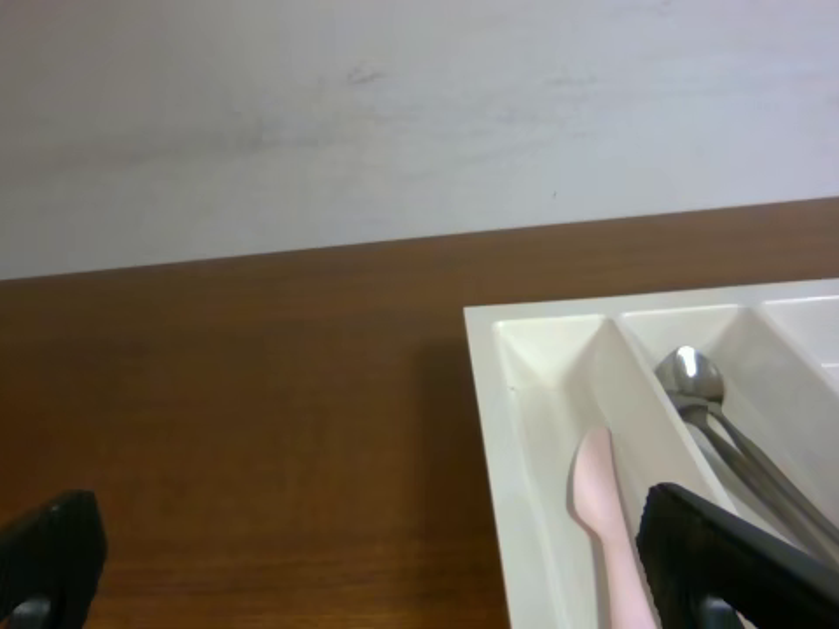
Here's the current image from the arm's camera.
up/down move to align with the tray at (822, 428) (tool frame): 10.0 centimeters down
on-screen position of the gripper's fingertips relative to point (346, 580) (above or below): above
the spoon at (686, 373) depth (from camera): 35.2 centimeters
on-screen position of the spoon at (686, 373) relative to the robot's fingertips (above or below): above
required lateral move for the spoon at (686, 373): right
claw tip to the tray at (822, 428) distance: 28.8 centimeters
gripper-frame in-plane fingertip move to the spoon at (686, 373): 19.3 centimeters to the right, 11.5 centimeters down
